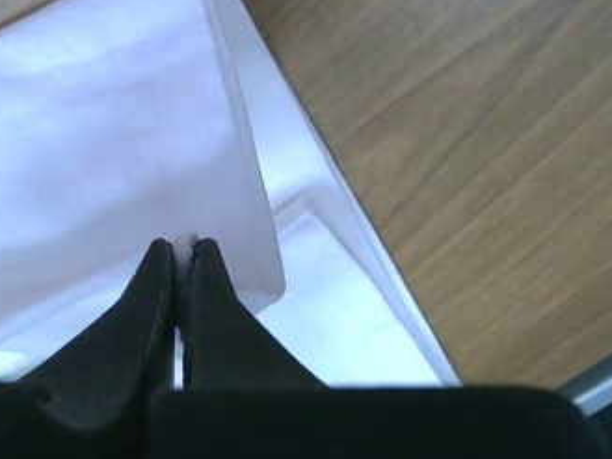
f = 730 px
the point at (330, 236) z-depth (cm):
24.1
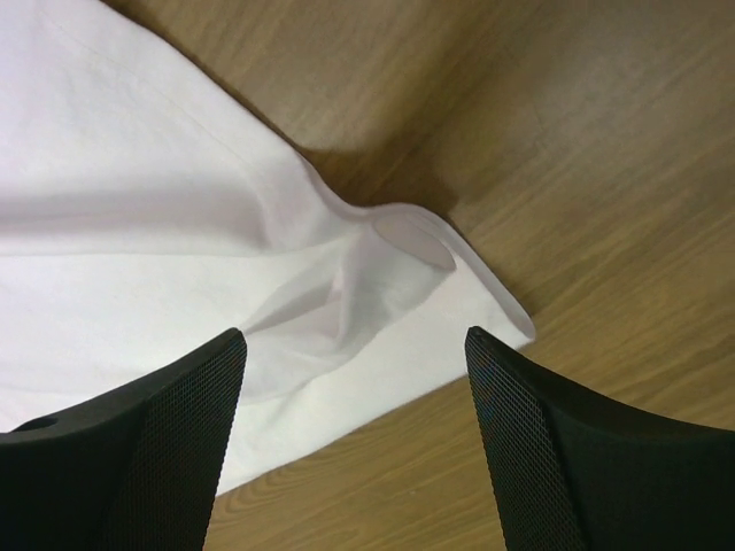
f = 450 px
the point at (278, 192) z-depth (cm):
19.0
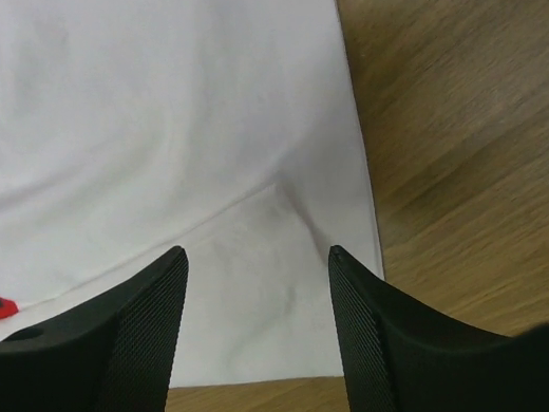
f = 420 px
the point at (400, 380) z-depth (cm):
6.7
